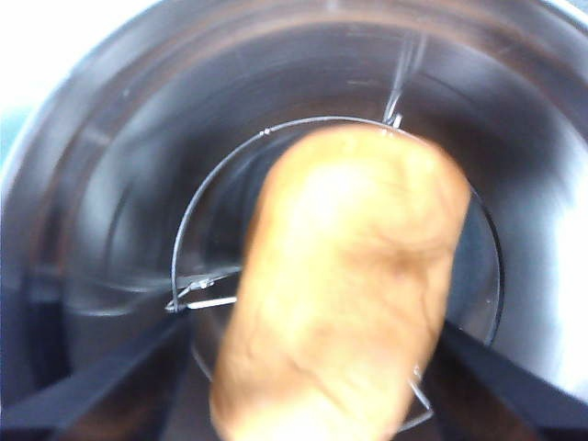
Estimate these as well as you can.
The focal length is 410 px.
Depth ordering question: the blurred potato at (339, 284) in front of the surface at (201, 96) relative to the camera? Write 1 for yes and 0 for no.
1
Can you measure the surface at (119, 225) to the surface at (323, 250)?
Around 8 cm, point to point.
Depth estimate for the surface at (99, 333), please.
It's 13 cm away.
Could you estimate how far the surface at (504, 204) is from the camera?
Looks like 15 cm.
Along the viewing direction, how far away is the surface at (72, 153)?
The depth is 13 cm.
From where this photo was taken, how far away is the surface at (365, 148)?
Maybe 9 cm.
